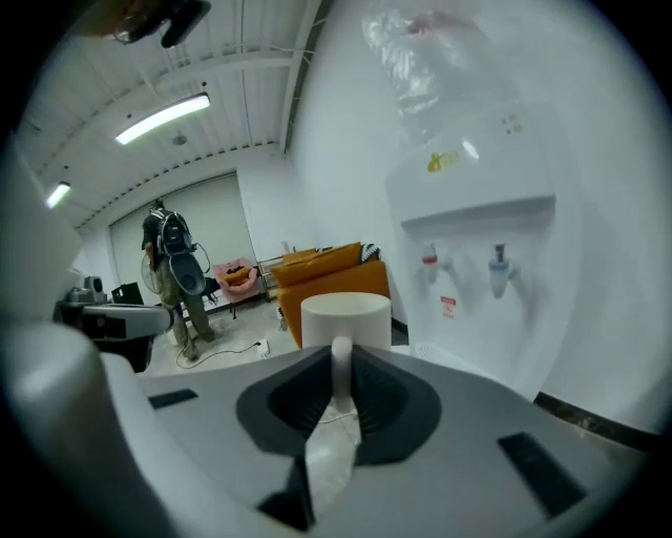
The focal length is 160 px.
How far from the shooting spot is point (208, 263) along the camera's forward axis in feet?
8.117

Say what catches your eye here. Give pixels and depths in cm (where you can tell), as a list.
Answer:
- person (169, 281)
- cup (345, 314)
- dispenser (473, 211): 16.3 cm

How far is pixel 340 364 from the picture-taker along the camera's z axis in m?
0.099

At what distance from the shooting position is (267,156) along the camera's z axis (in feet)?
8.346

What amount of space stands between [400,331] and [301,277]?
77.9 centimetres

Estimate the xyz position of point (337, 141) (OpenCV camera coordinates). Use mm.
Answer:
(-32, -1005, 1068)

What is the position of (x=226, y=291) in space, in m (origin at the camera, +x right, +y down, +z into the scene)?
(-1.711, 0.359, 2.038)

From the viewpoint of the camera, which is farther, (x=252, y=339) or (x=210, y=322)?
(x=210, y=322)

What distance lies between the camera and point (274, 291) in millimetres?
2549

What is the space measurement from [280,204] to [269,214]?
28.8 centimetres

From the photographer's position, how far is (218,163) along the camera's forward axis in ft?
7.310

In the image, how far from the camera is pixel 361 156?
881 mm

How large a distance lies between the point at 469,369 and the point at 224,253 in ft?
11.208

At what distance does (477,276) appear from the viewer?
20.4 cm

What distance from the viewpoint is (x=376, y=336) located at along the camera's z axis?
11.3 centimetres

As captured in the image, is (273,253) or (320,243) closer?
(320,243)

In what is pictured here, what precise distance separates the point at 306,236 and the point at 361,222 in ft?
6.265

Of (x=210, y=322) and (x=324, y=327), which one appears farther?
(x=210, y=322)
